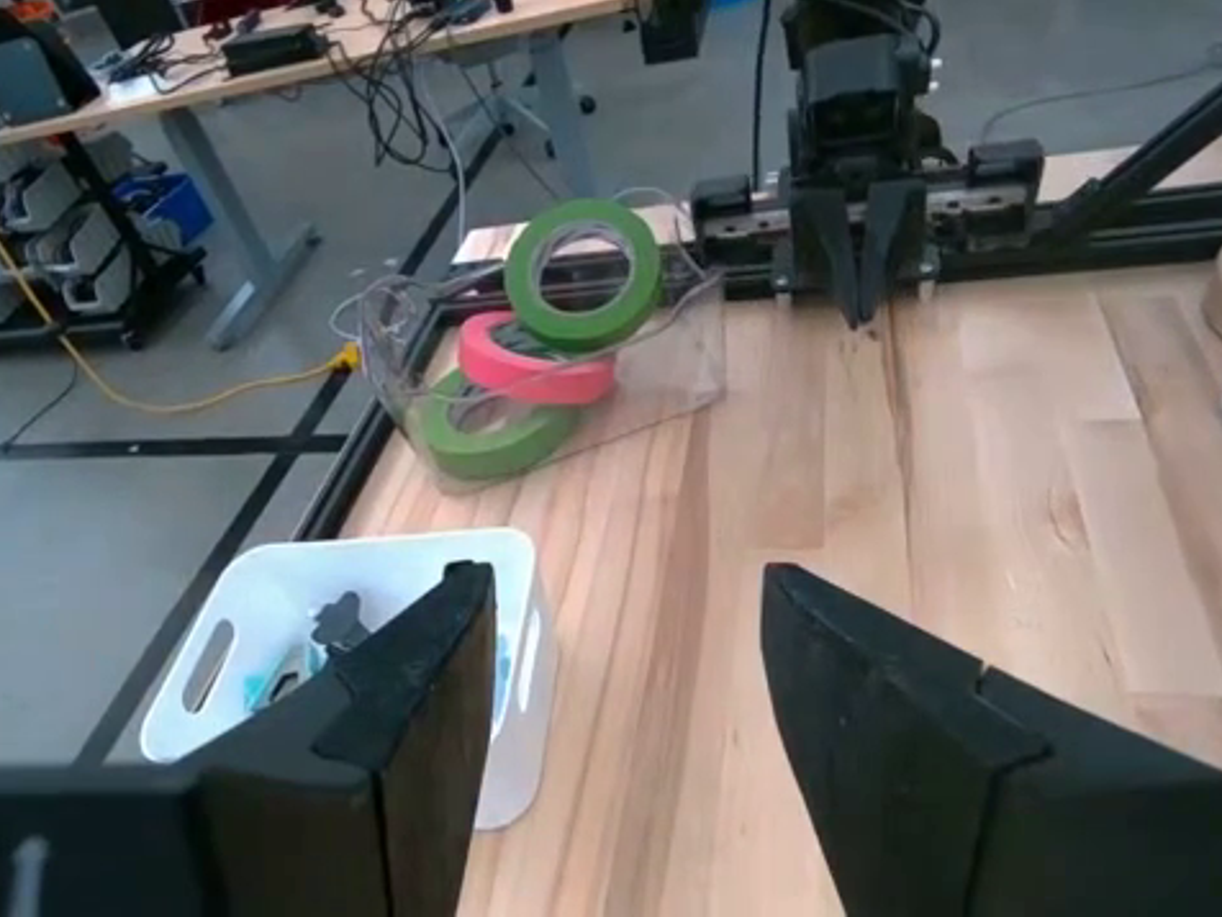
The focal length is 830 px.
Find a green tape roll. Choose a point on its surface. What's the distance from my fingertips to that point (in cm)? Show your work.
Where the fingertips would meet: pixel (635, 607), depth ≈ 11.0 cm
Green tape roll: pixel (578, 330), depth ≈ 61.1 cm
Ahead = object depth - fingertip depth = 61.1 - 11.0 = 50.1 cm
Right of the fingertips ≈ 0.5 cm
Down from the fingertips ≈ -11.6 cm
Straight-line distance = sqrt(ahead^2 + right^2 + down^2) = sqrt(50.1^2 + 0.5^2 + (-11.6)^2) = 51.4 cm
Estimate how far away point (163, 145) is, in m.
3.90
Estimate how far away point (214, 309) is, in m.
2.95
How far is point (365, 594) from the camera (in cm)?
50.1
